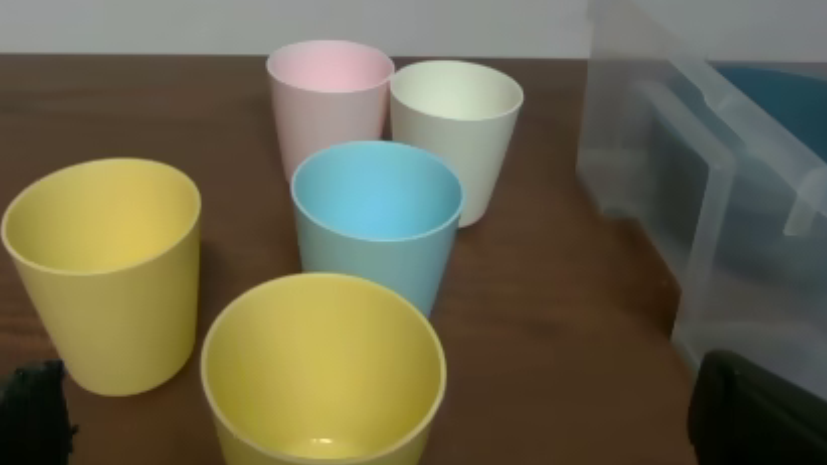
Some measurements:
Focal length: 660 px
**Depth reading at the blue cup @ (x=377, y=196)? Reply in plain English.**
It's 32.2 centimeters away.

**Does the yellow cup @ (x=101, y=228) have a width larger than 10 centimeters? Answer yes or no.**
no

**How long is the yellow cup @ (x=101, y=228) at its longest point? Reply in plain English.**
Approximately 10.0 centimeters.

